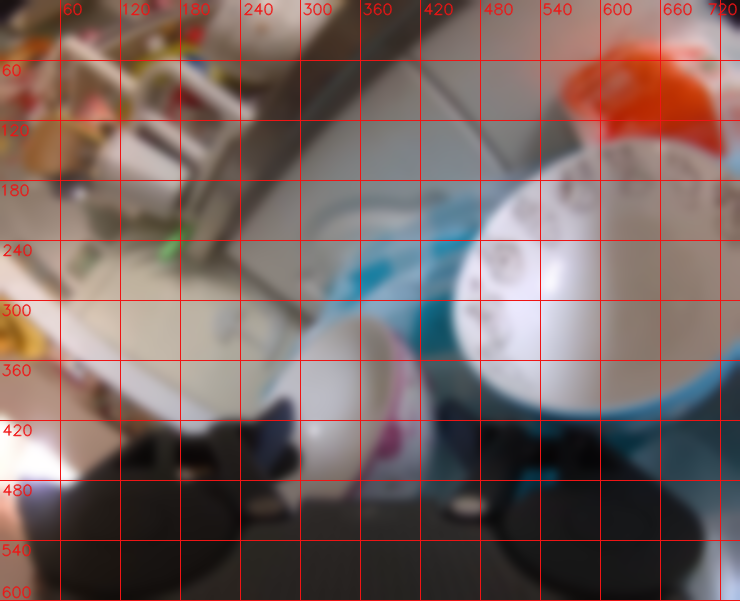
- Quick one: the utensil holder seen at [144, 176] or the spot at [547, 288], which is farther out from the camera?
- the utensil holder seen at [144, 176]
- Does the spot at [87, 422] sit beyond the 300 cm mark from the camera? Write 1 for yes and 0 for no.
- 0
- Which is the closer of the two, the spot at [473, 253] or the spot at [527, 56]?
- the spot at [473, 253]
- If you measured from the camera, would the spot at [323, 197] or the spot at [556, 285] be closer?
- the spot at [556, 285]
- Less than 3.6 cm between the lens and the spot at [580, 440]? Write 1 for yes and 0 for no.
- 0
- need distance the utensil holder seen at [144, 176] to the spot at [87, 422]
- 203.6 cm
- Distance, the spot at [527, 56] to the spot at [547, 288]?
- 16.8 cm
